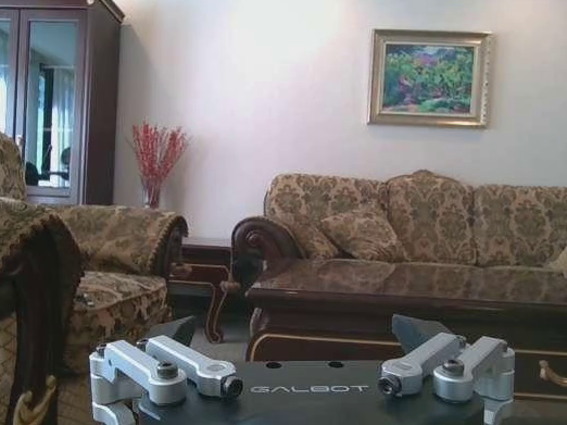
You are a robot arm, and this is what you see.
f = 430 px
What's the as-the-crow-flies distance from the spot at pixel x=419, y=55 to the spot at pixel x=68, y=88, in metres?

2.322

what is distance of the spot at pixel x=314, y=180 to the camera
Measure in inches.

106.4

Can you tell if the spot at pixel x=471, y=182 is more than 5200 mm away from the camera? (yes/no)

no

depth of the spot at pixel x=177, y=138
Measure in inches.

117.0

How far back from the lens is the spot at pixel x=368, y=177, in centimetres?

295.7

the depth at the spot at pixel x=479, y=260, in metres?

2.549

